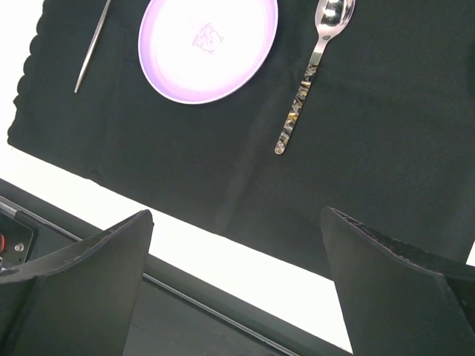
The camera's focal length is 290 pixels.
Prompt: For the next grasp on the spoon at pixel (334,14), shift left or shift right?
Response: right

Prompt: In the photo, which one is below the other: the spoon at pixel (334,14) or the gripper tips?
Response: the gripper tips

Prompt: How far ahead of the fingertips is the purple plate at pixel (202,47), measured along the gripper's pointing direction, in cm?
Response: 31 centimetres

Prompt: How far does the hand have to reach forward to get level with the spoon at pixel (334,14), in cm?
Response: 28 centimetres

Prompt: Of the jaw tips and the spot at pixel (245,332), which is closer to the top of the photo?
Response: the jaw tips

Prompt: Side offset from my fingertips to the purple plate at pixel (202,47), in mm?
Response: left 49 millimetres

